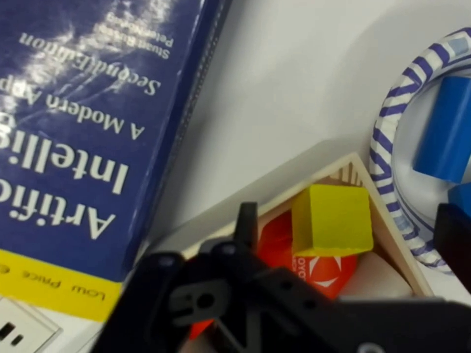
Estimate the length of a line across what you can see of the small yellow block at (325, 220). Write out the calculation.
Actual size ~ 4.3 cm
Endpoints: (292, 220), (370, 220)
Apparent size = 370 - 292 = 78 px
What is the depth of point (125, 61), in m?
0.175
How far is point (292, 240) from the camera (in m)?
0.207
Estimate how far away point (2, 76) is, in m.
0.170
